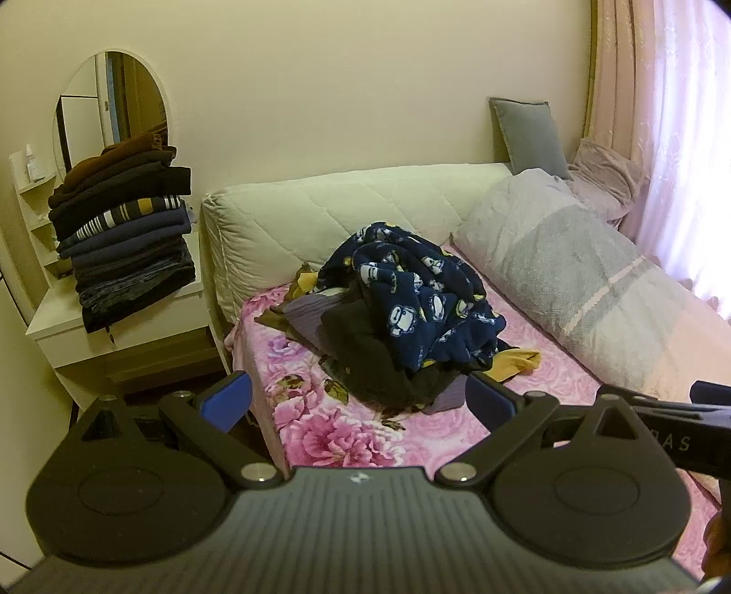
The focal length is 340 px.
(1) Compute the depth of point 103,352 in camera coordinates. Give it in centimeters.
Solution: around 77.6 cm
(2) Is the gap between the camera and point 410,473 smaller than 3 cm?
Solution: no
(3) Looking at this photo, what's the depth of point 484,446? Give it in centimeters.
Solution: around 6.9 cm
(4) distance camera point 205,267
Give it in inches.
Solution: around 42.5 in
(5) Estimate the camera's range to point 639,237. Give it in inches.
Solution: around 57.9 in
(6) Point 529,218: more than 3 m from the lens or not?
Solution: no
